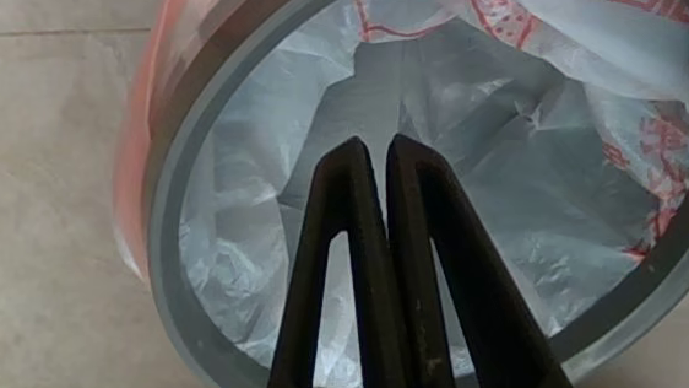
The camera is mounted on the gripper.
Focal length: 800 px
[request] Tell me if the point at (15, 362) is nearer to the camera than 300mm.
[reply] No.
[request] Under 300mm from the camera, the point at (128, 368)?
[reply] No.
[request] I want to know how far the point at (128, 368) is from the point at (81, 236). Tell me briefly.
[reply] The estimated distance from the point at (81, 236) to the point at (128, 368) is 151mm.
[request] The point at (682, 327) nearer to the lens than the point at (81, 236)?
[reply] No.
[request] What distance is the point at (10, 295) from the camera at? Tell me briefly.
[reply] The depth of the point at (10, 295) is 667mm.
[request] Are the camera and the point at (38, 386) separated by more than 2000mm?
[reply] No.
